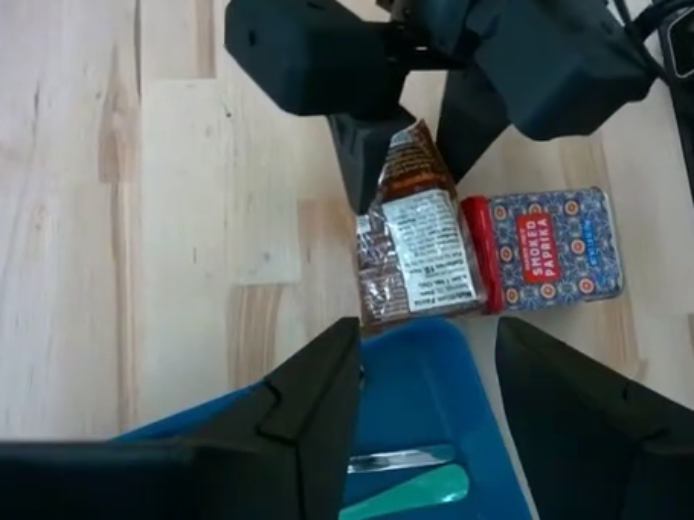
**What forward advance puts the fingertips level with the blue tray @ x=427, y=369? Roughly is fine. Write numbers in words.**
fifteen centimetres

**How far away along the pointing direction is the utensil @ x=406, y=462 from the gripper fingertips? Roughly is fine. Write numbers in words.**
twelve centimetres

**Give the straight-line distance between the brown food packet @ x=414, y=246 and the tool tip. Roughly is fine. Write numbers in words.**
sixteen centimetres

